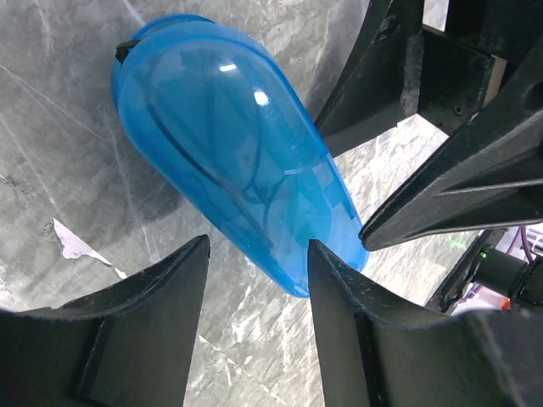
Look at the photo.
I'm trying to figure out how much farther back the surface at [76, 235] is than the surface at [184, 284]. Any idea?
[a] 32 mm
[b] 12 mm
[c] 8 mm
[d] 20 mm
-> a
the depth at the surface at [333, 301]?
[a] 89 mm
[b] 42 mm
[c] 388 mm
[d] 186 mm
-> a
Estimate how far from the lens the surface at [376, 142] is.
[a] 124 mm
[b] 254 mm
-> b
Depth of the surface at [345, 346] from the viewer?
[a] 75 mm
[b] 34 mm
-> a
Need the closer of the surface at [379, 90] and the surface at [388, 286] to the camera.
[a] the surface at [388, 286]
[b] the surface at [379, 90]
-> b
